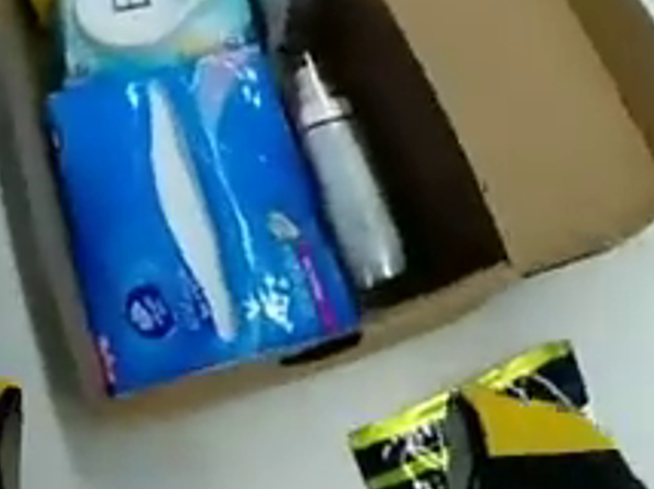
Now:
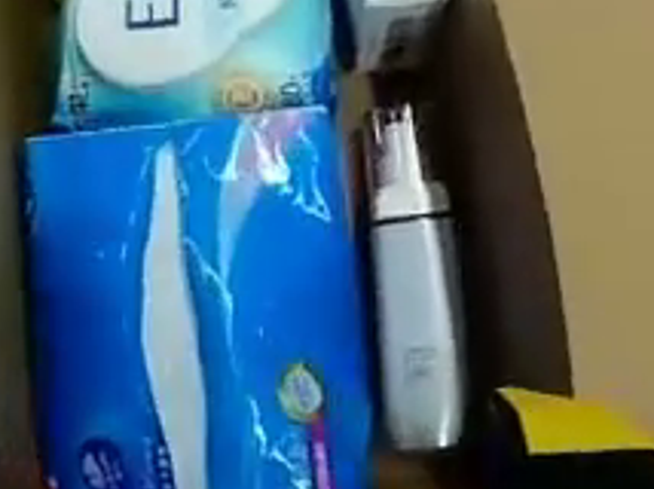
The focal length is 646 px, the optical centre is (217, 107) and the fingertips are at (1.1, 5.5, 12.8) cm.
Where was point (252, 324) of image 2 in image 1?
[239, 184]
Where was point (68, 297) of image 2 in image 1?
[98, 193]
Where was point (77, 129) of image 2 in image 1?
[84, 85]
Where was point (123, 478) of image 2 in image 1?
[166, 311]
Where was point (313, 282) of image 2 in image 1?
[273, 155]
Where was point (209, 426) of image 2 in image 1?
[222, 257]
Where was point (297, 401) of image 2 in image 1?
[283, 231]
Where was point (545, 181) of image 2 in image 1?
[430, 78]
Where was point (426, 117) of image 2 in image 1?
[321, 59]
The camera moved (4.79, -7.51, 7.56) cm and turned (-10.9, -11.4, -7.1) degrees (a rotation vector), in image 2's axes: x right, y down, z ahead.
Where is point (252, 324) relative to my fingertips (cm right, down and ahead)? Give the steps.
Same point in image 1: (239, 184)
Lens distortion: small
With the camera's turn undone = (239, 184) rotated by (10.9, 11.4, 7.1) degrees = (368, 71)
Shift in y = 71 - 324 = -253 px
Pixels from centre = 71 - 107 = -36 px
Depth = (focal length · move down - pixels from centre · move ahead) / shift = (646 · (-7.51) - (-36) · 7.56) / (-253) = (-4851.46 - (-272.16)) / (-253) = -4579.3 / (-253) = 18.1 cm
Right of the camera ≈ 1.0 cm
Down from the camera ≈ 6.3 cm
From the fingertips = (right, down, depth) - fingertips = (1.0, 6.3, 18.1) - (1.1, 5.5, 12.8) = (-0.1, 0.8, 5.3) cm
Between the fingers? no
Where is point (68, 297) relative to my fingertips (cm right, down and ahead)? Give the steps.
Same point in image 1: (98, 193)
Lens distortion: small
With the camera's turn undone = (98, 193) rotated by (10.9, 11.4, 7.1) degrees = (226, 62)
Shift in y = 62 - 297 = -235 px
Pixels from centre = 62 - 107 = -45 px
Depth = (focal length · move down - pixels from centre · move ahead) / shift = (646 · (-7.51) - (-45) · 7.56) / (-235) = (-4851.46 - (-340.2)) / (-235) = -4511.26 / (-235) = 19.2 cm
Right of the camera ≈ -4.7 cm
Down from the camera ≈ 6.0 cm
From the fingertips = (right, down, depth) - fingertips = (-4.7, 6.0, 19.2) - (1.1, 5.5, 12.8) = (-5.8, 0.5, 6.4) cm
Between the fingers? no
